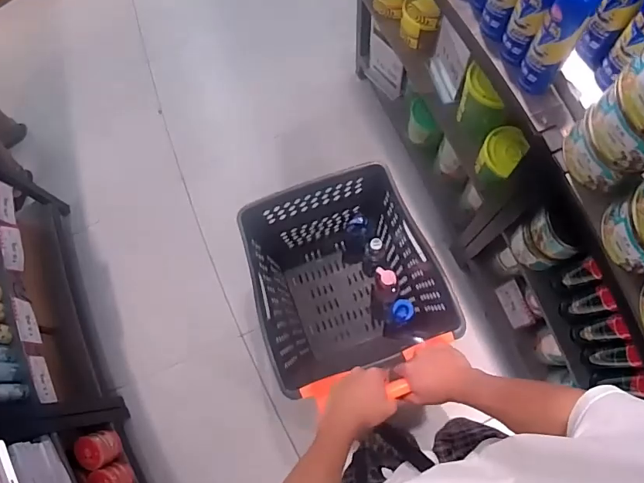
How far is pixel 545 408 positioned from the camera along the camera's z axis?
438mm

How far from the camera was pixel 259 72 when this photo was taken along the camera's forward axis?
6.805 ft

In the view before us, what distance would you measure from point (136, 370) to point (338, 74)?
1461 millimetres

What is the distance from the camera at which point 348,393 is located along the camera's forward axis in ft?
2.048

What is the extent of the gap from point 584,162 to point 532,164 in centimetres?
17.8

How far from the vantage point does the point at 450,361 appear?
669 millimetres

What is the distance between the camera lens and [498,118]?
0.968 metres

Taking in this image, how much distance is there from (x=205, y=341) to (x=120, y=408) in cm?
38.5

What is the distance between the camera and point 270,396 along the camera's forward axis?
1.466 m

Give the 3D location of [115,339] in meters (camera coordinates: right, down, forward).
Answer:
(-0.732, 0.346, 1.553)

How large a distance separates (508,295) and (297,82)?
1347 mm

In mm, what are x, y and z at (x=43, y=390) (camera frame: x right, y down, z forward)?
(-764, 404, 1096)

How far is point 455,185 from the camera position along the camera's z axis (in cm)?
134.9

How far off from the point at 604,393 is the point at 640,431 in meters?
0.108

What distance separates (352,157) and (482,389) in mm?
1600

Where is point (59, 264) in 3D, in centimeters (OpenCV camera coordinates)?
(-89.8, 8.7, 145.7)

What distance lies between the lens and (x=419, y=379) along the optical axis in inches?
25.84

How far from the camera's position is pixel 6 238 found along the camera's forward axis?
1198 mm
